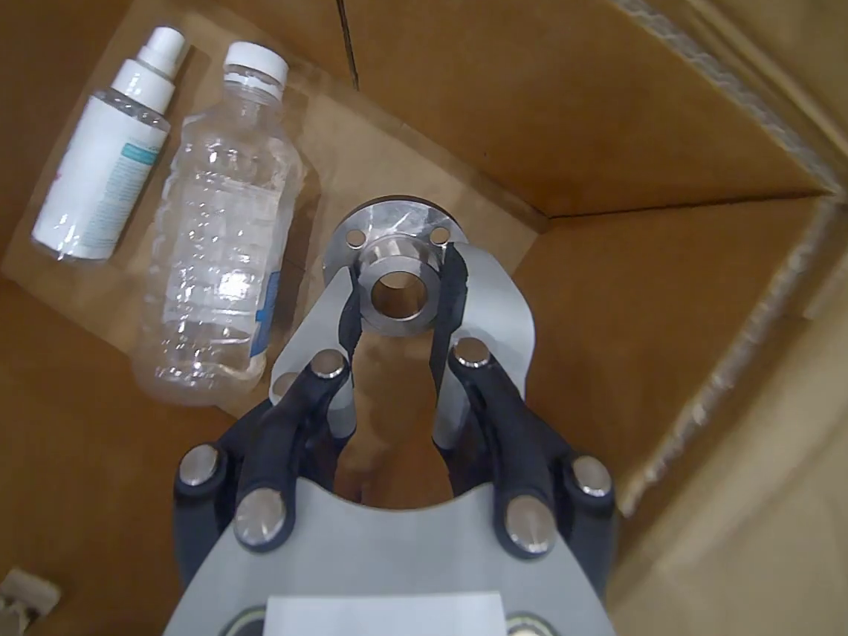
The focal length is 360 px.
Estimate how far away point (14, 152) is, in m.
0.188
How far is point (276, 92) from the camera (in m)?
0.183
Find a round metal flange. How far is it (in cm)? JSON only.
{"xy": [393, 260], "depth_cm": 12.5}
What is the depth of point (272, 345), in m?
0.227
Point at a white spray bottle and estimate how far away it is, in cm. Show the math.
Location: (110, 171)
Edge pixels: (64, 258), (169, 27)
Size in the image = √((169 − 64)² + (258 − 27)²) = 254 px
Actual size ≈ 13.5 cm
Depth = focal length × actual size / size in the image = 360 × 13.5 / 254 = 19.1 cm
